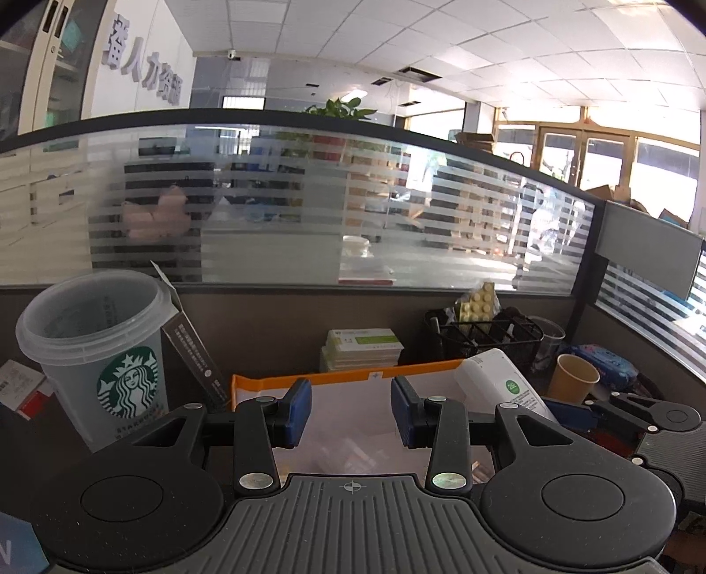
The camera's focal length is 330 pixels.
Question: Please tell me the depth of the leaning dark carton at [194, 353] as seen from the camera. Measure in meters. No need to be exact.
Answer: About 0.32 m.

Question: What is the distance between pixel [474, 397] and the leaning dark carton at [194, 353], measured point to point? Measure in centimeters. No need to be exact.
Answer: About 28 cm.

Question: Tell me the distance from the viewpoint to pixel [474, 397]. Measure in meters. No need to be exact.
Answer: About 0.22 m.

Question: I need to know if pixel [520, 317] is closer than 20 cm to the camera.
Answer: No.

